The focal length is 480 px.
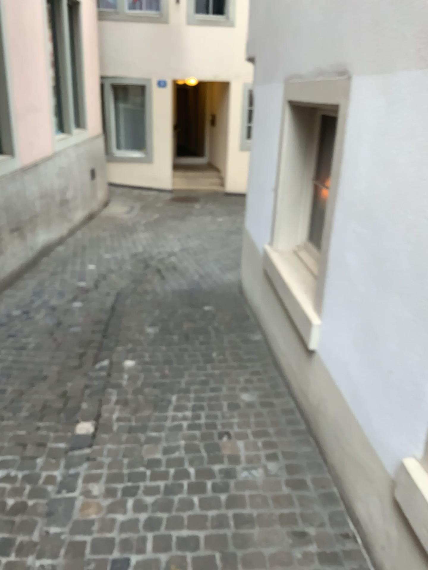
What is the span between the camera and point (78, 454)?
246 centimetres

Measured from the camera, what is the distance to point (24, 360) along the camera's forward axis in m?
3.45

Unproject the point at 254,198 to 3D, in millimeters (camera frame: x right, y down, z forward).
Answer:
(380, -748, 4480)

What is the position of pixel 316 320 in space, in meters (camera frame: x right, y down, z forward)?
(0.55, 0.22, 2.56)

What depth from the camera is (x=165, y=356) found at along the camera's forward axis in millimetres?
3602

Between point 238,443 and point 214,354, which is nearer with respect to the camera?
point 238,443

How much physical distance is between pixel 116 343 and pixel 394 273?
2584 millimetres

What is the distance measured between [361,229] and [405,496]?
3.33ft

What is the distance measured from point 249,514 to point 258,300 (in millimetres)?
2354

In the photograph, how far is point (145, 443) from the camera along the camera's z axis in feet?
8.41

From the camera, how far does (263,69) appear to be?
14.1 ft

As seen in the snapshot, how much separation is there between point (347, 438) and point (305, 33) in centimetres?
231

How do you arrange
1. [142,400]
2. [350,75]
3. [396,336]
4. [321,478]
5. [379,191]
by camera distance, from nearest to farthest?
1. [396,336]
2. [379,191]
3. [350,75]
4. [321,478]
5. [142,400]

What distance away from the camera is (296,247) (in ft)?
11.5

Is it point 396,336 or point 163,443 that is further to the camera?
point 163,443

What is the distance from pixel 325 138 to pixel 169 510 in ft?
8.00

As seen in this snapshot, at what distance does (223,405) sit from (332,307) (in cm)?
99

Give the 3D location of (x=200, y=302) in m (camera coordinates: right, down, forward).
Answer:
(-0.12, 0.24, 4.73)

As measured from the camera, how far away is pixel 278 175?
11.8ft

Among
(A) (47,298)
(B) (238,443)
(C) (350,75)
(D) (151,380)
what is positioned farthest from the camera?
(A) (47,298)

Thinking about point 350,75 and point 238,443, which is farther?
point 238,443

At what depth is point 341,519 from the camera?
204 centimetres

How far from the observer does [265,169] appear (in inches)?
164
